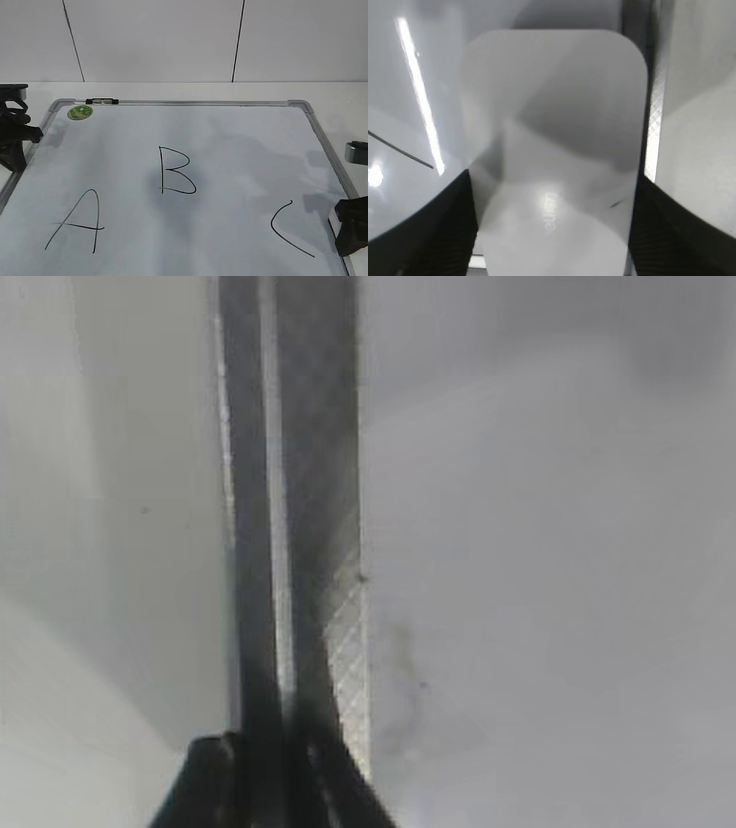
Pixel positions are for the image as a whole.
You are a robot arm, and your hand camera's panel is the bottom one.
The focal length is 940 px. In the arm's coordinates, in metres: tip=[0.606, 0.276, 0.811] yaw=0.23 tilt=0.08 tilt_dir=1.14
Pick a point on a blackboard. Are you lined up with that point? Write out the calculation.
Blackboard: at (311, 515)
Going straight down, the gripper lands at: (262, 744)
Error right in the picture ≈ 0.006 m
Error up in the picture ≈ 0.036 m
Picture right, in the arm's axes = (cos(yaw), sin(yaw)) = (cos(0.23), sin(0.23)) = (0.974, 0.228)
Picture up, in the arm's axes = (-sin(yaw), cos(yaw)) = (-0.228, 0.974)
Move = error right × picture right + error up × picture up = 0.006 × (0.974, 0.228) + 0.036 × (-0.228, 0.974) = (-0.002, 0.036) m
Goal = tip + move = (0.606, 0.276) + (-0.002, 0.036) = (0.604, 0.312) m
Length of the move = √((-0.002)² + 0.036²) = 0.036 m
Lined up (within 0.02 m)? 0.036 ≥ 0.02, so no
